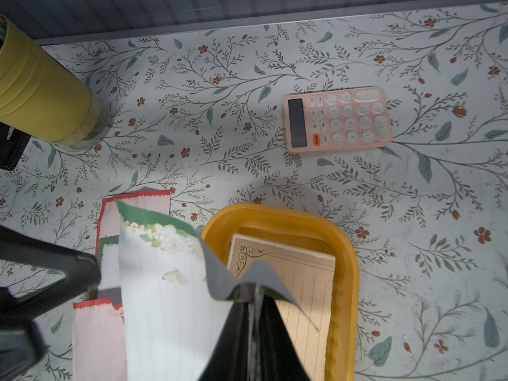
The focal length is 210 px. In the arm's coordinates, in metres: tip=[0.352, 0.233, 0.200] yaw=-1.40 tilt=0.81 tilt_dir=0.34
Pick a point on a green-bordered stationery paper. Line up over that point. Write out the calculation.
Green-bordered stationery paper: at (165, 297)
Going straight down, the gripper lands at: (258, 309)
Gap right in the picture ≈ -0.053 m
Gap up in the picture ≈ 0.002 m
Picture right, in the arm's axes = (cos(yaw), sin(yaw)) = (cos(-1.40), sin(-1.40)) = (0.170, -0.985)
Picture up, in the arm's axes = (-sin(yaw), cos(yaw)) = (0.985, 0.170)
Move = gap right * picture right + gap up * picture up = -0.053 * (0.170, -0.985) + 0.002 * (0.985, 0.170) = (-0.007, 0.053) m
Target = tip + move = (0.352, 0.233) + (-0.007, 0.053) = (0.345, 0.286) m
Distance to move = sqrt((-0.007)^2 + 0.053^2) = 0.053 m
Lined up already (within 0.02 m)? 0.053 >= 0.02, so no
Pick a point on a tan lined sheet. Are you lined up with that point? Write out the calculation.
Tan lined sheet: at (304, 280)
Going straight down, the gripper lands at: (258, 309)
Gap right in the picture ≈ 0.026 m
Gap up in the picture ≈ 0.003 m
Picture right, in the arm's axes = (cos(yaw), sin(yaw)) = (cos(-1.40), sin(-1.40)) = (0.170, -0.985)
Picture up, in the arm's axes = (-sin(yaw), cos(yaw)) = (0.985, 0.170)
Move = gap right * picture right + gap up * picture up = 0.026 * (0.170, -0.985) + 0.003 * (0.985, 0.170) = (0.007, -0.025) m
Target = tip + move = (0.352, 0.233) + (0.007, -0.025) = (0.359, 0.208) m
Distance to move = sqrt(0.007^2 + (-0.025)^2) = 0.026 m
Lined up (within 0.02 m)? 0.026 >= 0.02, so no
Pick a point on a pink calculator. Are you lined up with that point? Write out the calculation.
Pink calculator: at (339, 118)
Going straight down, the gripper lands at: (258, 309)
Gap right in the picture ≈ 0.088 m
Gap up in the picture ≈ 0.203 m
Picture right, in the arm's axes = (cos(yaw), sin(yaw)) = (cos(-1.40), sin(-1.40)) = (0.170, -0.985)
Picture up, in the arm's axes = (-sin(yaw), cos(yaw)) = (0.985, 0.170)
Move = gap right * picture right + gap up * picture up = 0.088 * (0.170, -0.985) + 0.203 * (0.985, 0.170) = (0.215, -0.052) m
Target = tip + move = (0.352, 0.233) + (0.215, -0.052) = (0.567, 0.181) m
Distance to move = sqrt(0.215^2 + (-0.052)^2) = 0.221 m
Lined up (within 0.02 m)? 0.221 >= 0.02, so no
